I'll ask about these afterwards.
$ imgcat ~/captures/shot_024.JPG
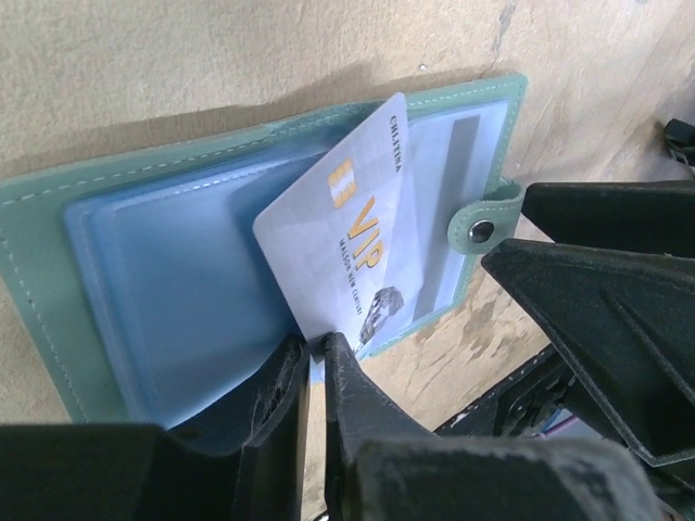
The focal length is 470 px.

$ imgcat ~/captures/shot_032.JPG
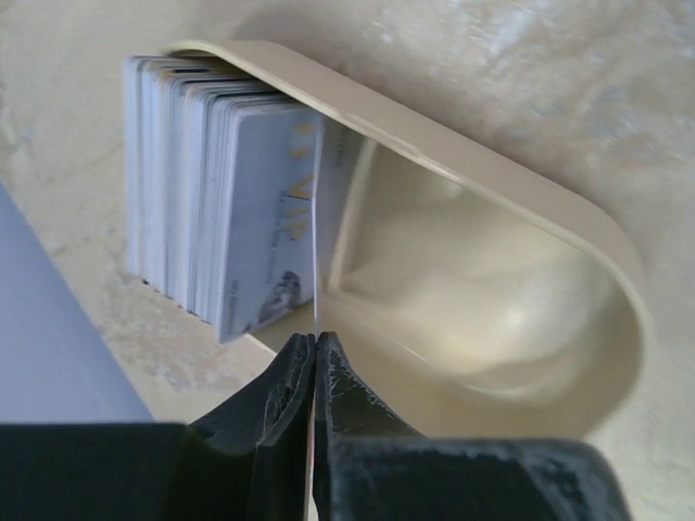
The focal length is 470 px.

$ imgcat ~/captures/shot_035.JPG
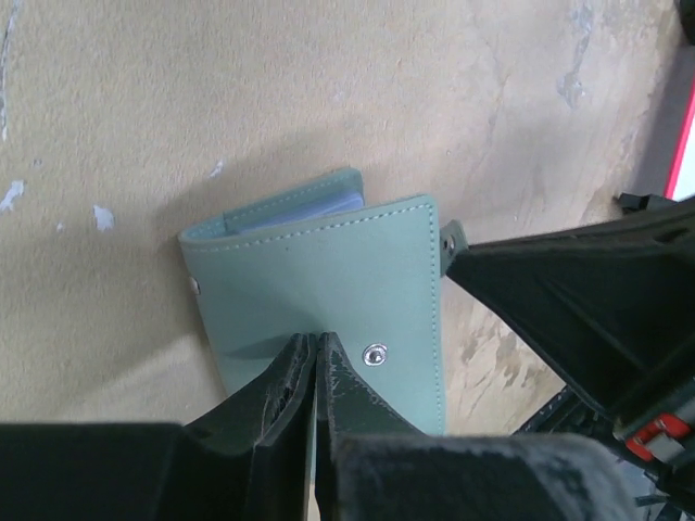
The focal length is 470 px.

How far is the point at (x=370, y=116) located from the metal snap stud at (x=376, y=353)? 9.2 cm.
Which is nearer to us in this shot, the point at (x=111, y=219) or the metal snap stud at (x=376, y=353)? The point at (x=111, y=219).
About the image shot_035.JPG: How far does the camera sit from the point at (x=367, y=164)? 18.9 cm.
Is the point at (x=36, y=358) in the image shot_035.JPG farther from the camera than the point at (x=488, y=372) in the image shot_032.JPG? Nope.
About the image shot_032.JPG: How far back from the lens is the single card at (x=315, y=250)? 18.4 cm.
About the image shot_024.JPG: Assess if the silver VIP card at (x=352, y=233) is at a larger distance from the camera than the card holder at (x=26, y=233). Yep.
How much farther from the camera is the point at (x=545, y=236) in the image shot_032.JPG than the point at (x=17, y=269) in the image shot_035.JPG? 4.1 cm.
